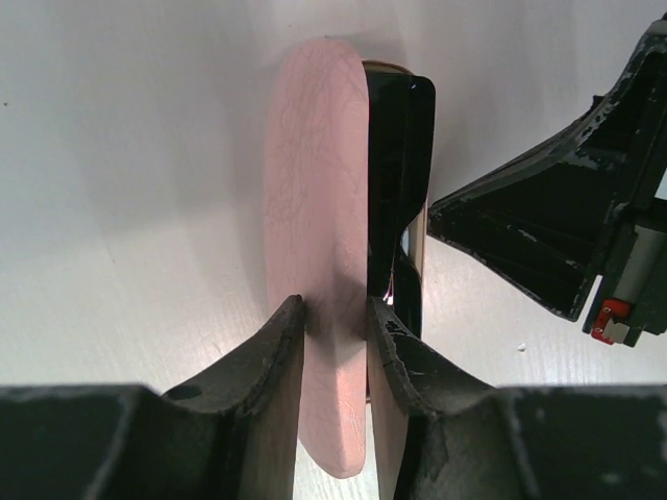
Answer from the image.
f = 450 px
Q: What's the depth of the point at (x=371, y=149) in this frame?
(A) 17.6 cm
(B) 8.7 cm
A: A
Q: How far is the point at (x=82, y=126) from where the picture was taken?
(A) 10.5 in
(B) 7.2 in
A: B
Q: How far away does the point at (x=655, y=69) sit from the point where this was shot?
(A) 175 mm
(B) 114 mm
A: B
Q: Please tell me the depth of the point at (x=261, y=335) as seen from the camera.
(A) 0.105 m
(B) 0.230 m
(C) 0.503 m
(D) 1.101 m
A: A
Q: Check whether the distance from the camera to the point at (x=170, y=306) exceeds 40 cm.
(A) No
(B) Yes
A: A
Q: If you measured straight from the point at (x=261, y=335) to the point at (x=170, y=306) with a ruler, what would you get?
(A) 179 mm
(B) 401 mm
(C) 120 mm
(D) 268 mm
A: C
